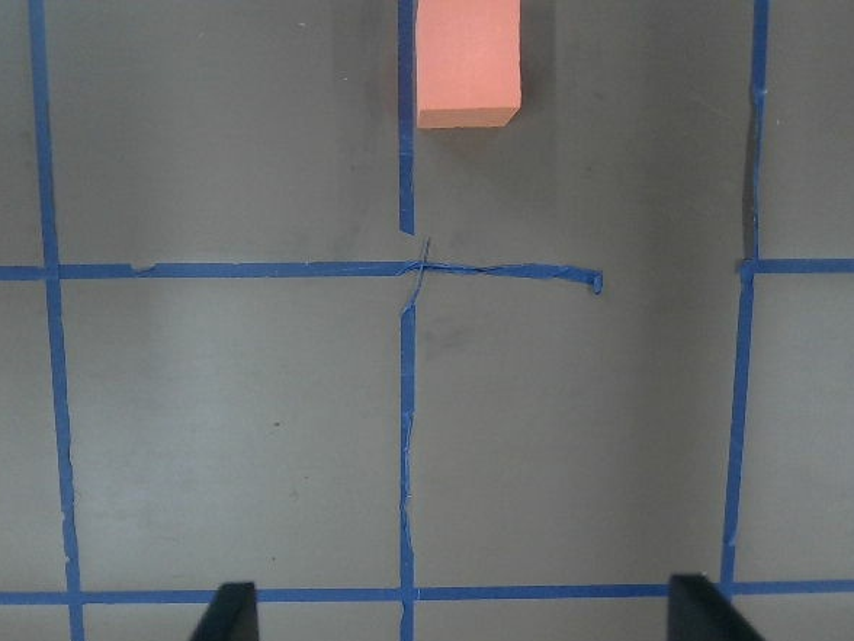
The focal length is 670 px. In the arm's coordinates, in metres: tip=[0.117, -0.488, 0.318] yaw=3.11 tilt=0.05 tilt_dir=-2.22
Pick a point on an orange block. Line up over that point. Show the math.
Orange block: at (468, 39)
Going straight down, the gripper lands at: (416, 402)
Error right in the image ≈ 0.032 m
Error up in the image ≈ 0.222 m
Image right, in the arm's axes = (cos(yaw), sin(yaw)) = (cos(3.11), sin(3.11)) = (-1.000, 0.032)
Image up, in the arm's axes = (-sin(yaw), cos(yaw)) = (-0.032, -1.000)
Move = error right · image right + error up · image up = 0.032 · (-1.000, 0.032) + 0.222 · (-0.032, -1.000) = (-0.039, -0.221) m
New position = tip + move = (0.117, -0.488) + (-0.039, -0.221) = (0.078, -0.709) m
Distance to move = √((-0.039)² + (-0.221)²) = 0.224 m
Lined up to begin with (within 0.02 m)? 0.224 ≥ 0.02, so no
